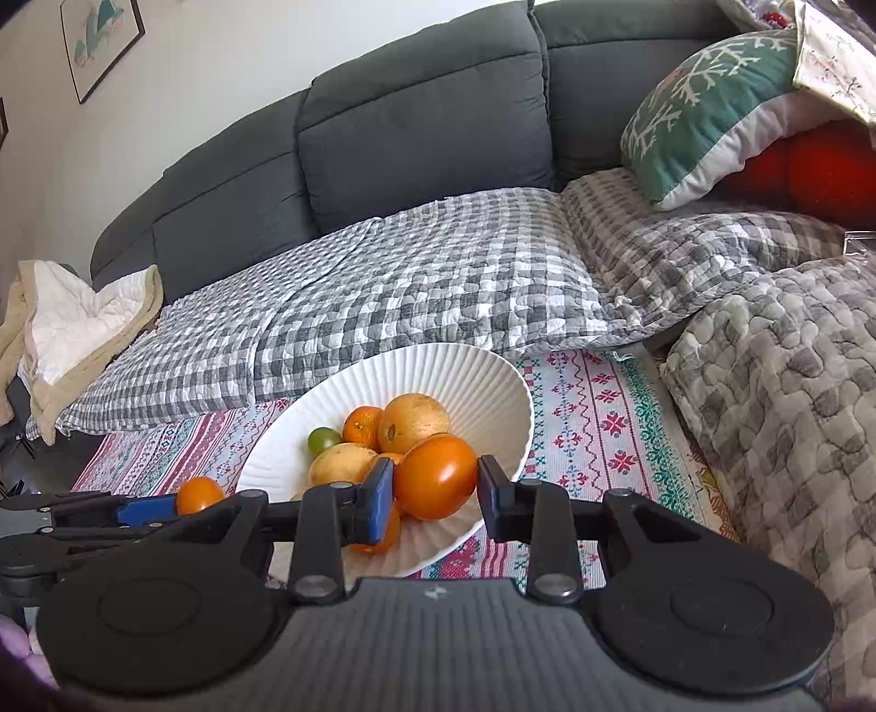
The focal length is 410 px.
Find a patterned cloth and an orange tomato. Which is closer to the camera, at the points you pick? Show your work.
Patterned cloth: at (521, 270), depth: about 36.7 cm
Orange tomato: at (436, 475), depth: about 13.1 cm
Comparison: 13.1 < 36.7
Answer: orange tomato
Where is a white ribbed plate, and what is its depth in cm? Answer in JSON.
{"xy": [485, 396], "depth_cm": 27.1}
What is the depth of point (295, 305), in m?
0.48
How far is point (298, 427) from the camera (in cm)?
31.6
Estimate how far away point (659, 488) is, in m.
0.20
